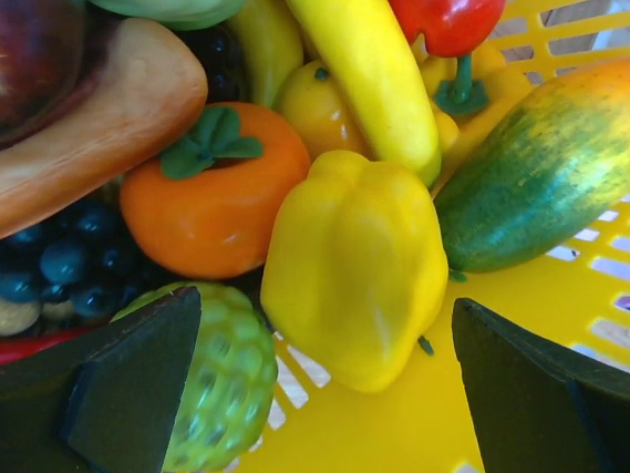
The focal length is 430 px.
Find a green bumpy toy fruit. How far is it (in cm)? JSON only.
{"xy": [226, 399], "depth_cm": 15.9}
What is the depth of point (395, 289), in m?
0.154
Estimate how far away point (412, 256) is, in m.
0.161
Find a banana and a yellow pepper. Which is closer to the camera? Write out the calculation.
Banana: at (266, 28), depth ≈ 21.1 cm
Yellow pepper: at (354, 279), depth ≈ 15.5 cm
Depths: 15.5 < 21.1
Closer: yellow pepper
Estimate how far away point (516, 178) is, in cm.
17.5
